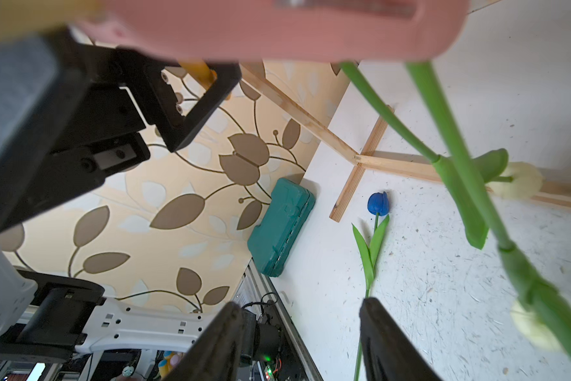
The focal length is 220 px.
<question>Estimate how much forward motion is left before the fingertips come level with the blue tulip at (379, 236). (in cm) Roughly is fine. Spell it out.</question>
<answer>Twenty-four centimetres.</answer>
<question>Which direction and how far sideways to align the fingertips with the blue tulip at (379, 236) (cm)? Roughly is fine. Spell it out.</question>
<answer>Fourteen centimetres to the right.</answer>
